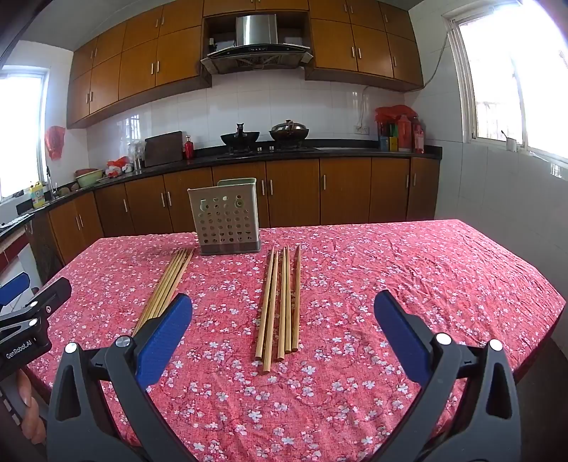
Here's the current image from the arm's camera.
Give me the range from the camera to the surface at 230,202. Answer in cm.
about 39.8 centimetres

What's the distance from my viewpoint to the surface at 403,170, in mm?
about 1529 millimetres

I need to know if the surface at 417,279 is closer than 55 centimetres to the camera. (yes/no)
yes

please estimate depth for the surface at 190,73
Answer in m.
about 1.271 metres

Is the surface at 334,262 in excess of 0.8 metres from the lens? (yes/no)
no

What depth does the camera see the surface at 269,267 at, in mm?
about 379 millimetres

